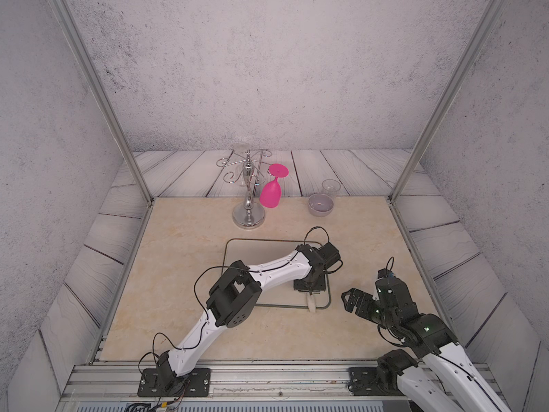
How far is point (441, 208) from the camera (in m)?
0.963
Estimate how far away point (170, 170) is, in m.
1.155
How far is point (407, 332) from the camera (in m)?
0.535
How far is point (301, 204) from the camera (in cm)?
121.2
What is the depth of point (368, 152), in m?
1.092
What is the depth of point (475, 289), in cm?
81.7
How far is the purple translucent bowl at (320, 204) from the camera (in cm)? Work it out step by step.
Endpoints: (307, 204), (333, 204)
Actual size ≈ 11.4 cm
Apparent size = 333 - 307 = 26 px
Focal length ≈ 260 px
Depth = focal length · actual size / apparent size = 260 · 11.4 / 26 = 114.0 cm
